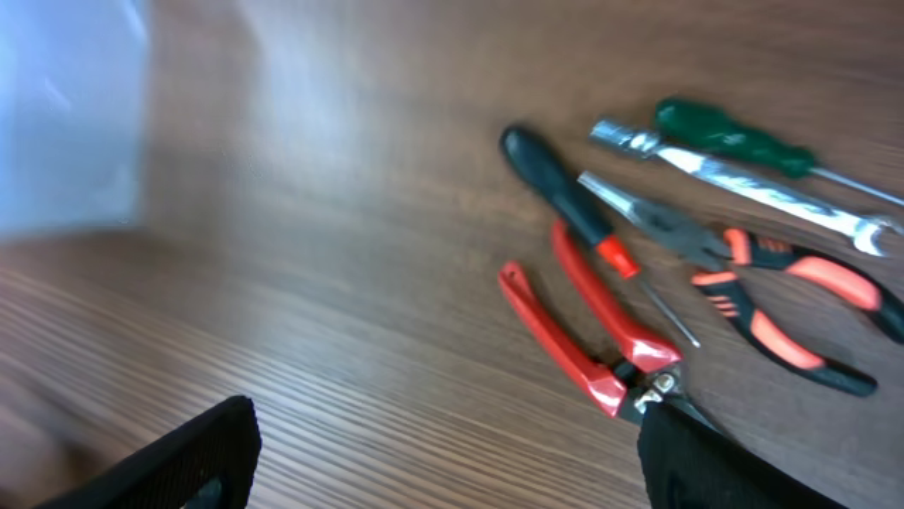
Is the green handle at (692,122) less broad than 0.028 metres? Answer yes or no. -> Yes
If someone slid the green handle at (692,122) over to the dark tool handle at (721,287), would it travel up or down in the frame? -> Down
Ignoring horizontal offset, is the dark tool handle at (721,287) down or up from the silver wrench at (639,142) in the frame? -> Down
